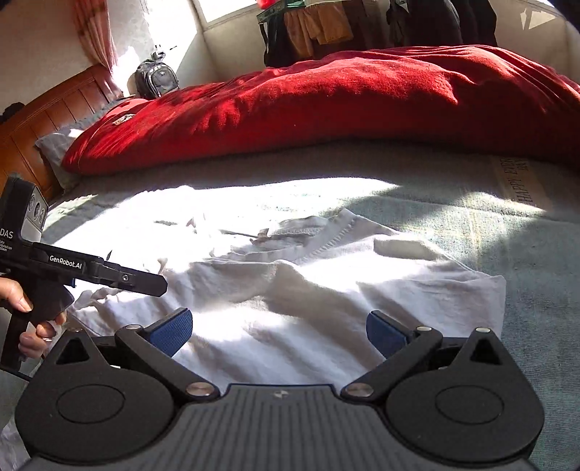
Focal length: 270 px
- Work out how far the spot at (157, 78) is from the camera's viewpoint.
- ~144.0 cm.
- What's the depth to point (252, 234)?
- ~29.2 cm.
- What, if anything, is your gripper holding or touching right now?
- My gripper's open jaws seem to be resting on or just over the pale cloth on the bed, but they aren't gripping anything.
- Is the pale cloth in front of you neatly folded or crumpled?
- Crumpled, not neatly folded
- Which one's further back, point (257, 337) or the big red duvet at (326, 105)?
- The big red duvet at (326, 105).
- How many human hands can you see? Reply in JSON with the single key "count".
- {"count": 1}
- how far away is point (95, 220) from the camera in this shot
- ~52.5 cm.
